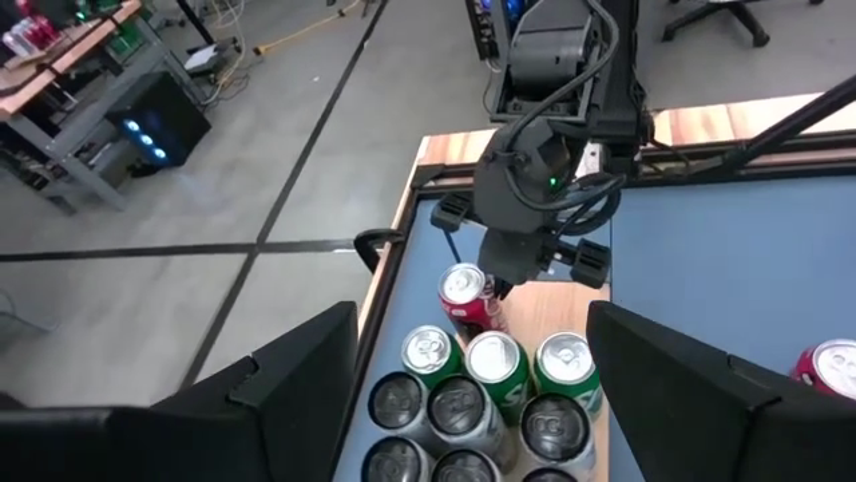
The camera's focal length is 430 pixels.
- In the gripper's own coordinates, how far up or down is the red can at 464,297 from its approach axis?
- 0.168 m down
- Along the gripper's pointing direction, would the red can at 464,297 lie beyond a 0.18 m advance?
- Yes
